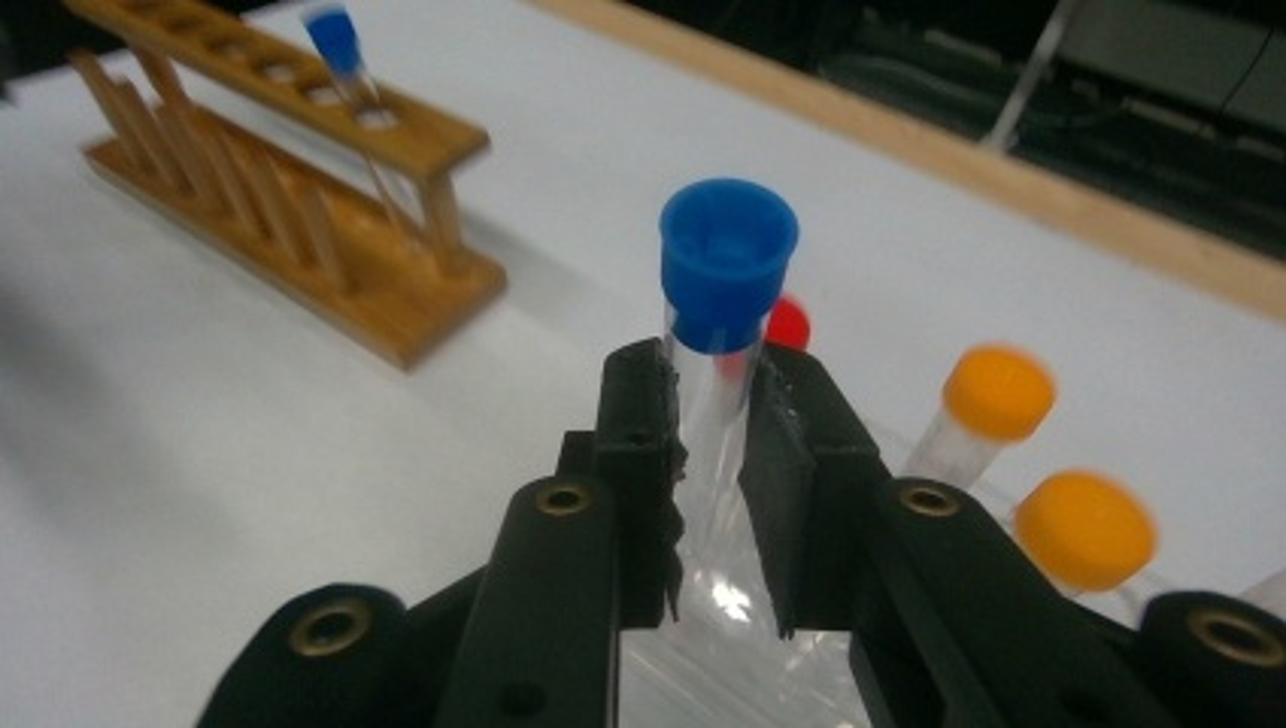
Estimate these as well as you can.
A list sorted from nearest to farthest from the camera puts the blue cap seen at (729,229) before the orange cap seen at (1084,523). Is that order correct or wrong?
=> correct
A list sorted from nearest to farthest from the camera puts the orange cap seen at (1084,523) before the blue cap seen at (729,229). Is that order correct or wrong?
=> wrong
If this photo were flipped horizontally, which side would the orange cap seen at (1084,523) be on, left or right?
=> left
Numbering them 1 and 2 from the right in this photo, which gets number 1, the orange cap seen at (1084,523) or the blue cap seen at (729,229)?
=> the orange cap
